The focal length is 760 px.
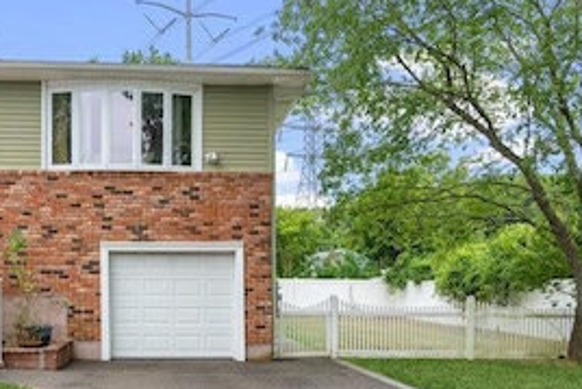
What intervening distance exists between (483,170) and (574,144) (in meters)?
1.63

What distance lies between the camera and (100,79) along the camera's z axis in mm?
13106

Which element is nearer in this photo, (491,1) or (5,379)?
(5,379)

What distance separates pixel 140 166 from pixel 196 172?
3.20 ft

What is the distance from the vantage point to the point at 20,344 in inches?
440

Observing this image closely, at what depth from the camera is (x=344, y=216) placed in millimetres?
15112

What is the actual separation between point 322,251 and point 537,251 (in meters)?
17.4

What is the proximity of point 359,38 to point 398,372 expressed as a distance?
563 cm

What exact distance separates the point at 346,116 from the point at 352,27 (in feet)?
5.82

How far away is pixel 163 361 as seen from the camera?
40.9 ft

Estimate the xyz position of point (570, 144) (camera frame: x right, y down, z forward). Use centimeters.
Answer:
(474, -80, 1386)

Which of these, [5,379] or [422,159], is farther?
[422,159]

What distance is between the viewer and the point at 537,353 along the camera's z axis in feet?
48.3

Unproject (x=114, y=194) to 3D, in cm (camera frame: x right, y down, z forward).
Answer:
(-302, 1, 1280)

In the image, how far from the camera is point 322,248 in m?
32.3

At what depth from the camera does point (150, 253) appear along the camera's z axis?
42.6 feet

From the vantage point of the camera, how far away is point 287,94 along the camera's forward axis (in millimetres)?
14249

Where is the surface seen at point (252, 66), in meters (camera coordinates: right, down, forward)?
(-0.69, -2.14, 13.31)

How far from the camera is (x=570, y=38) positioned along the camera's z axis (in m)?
13.4

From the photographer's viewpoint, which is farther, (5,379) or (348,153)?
(348,153)

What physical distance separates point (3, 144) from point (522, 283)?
10.8 metres
